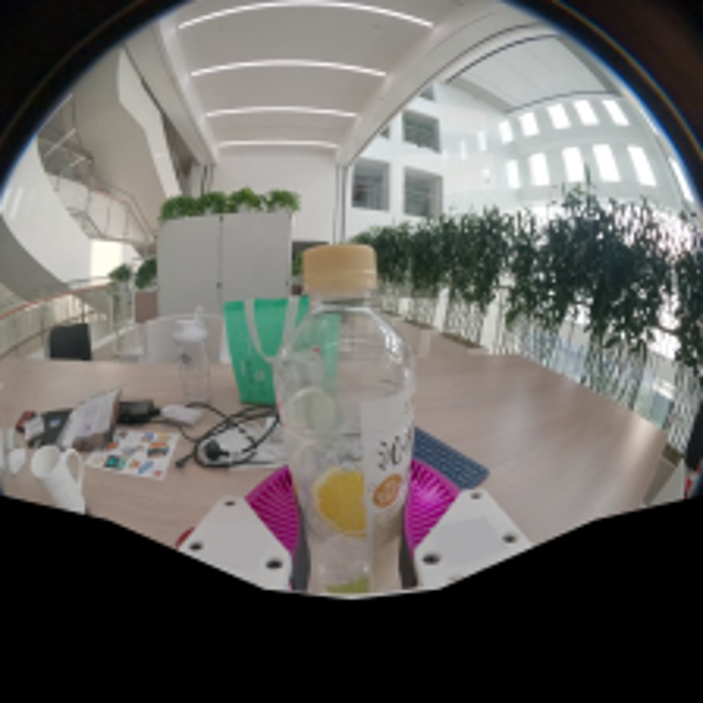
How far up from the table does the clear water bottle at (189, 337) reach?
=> 0.200 m
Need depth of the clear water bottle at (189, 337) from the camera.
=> 0.549 m
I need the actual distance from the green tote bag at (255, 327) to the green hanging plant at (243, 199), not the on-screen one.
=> 2.773 m
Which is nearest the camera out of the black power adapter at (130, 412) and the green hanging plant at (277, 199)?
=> the black power adapter
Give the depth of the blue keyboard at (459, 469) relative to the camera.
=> 0.426 m
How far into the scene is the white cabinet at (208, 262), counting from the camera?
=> 2.549 m
